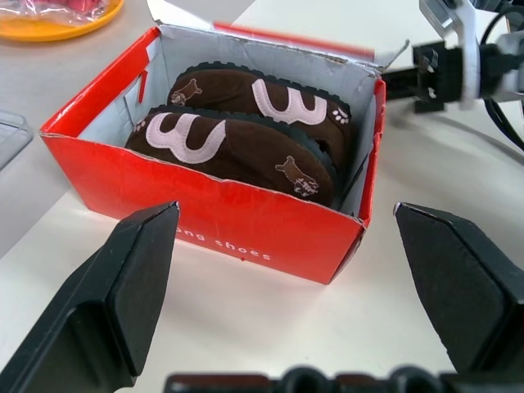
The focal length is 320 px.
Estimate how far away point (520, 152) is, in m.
0.325
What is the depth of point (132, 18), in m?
0.424
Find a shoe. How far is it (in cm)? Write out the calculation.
Location: (214, 86)
Edges: (183, 73), (353, 139)
Size in the image = √((353 − 183)² + (139 − 73)²) = 182 px
Physical size ≈ 14.7 cm
Depth = focal length × physical size ÷ size in the image = 320 × 14.7 ÷ 182 = 25.8 cm
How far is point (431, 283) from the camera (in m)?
0.083
